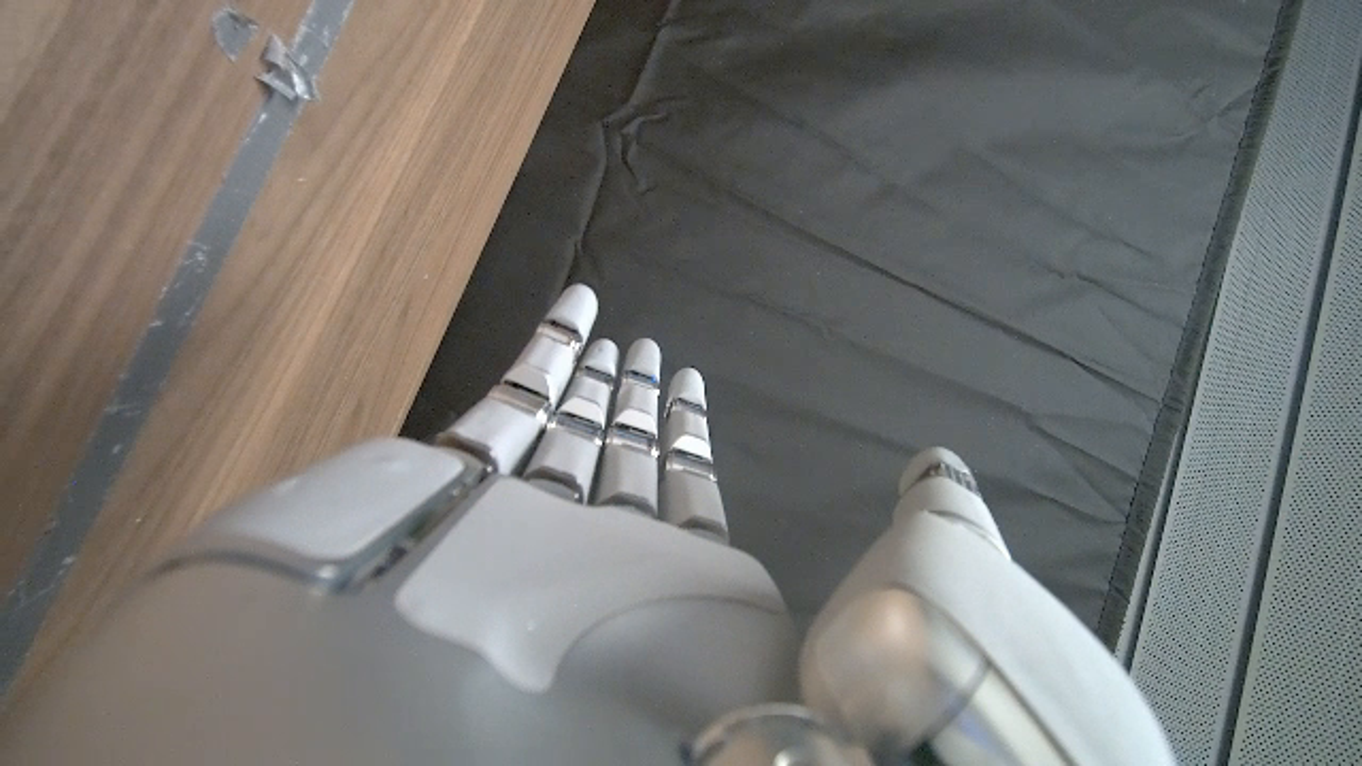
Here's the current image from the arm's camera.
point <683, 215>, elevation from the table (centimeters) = 17.1
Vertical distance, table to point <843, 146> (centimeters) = 31.1
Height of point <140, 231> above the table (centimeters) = 0.0
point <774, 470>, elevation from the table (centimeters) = 36.6
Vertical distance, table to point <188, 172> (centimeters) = 0.0
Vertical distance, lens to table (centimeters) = 18.8
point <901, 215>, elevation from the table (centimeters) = 40.7
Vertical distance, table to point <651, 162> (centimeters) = 11.8
